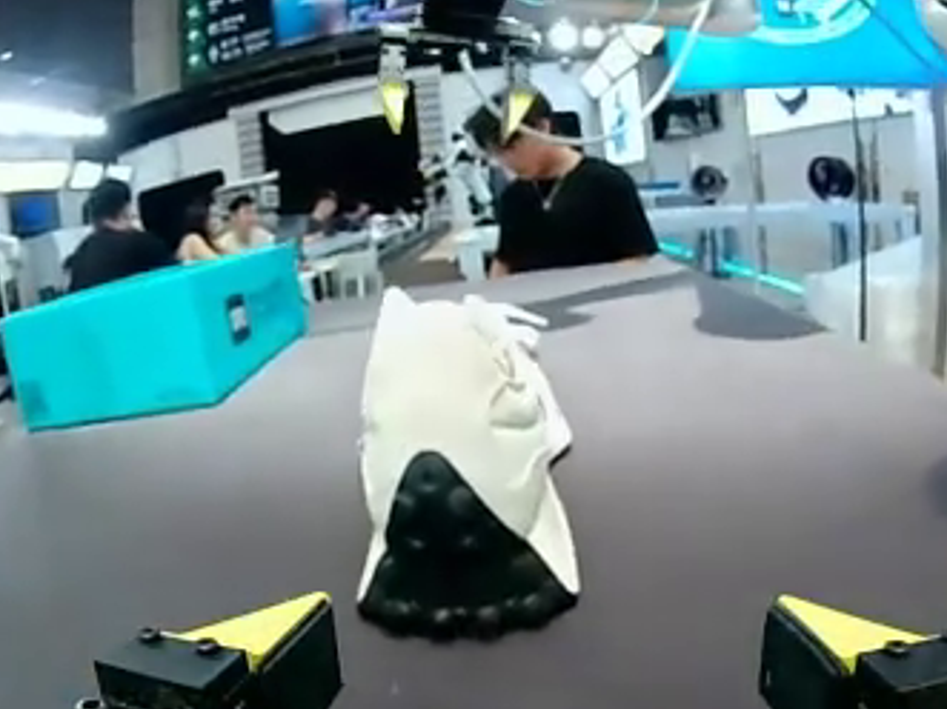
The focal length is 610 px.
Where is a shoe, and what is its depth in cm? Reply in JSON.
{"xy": [467, 556], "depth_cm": 20.7}
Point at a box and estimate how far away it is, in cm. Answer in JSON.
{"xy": [175, 335], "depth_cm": 52.2}
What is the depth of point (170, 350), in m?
0.525
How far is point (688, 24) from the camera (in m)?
0.751
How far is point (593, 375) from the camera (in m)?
0.525
